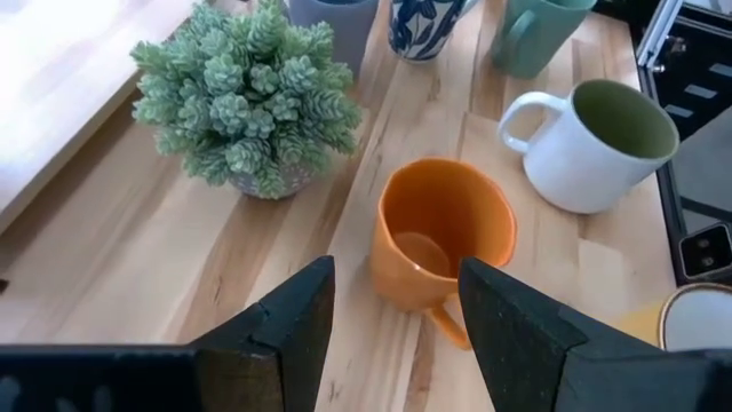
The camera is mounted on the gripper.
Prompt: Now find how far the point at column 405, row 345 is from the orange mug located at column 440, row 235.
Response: 3.6 in

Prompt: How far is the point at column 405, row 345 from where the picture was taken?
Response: 10.9 in

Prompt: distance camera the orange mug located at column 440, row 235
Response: 12.2 in

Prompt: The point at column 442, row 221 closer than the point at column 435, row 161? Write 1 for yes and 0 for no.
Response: 0

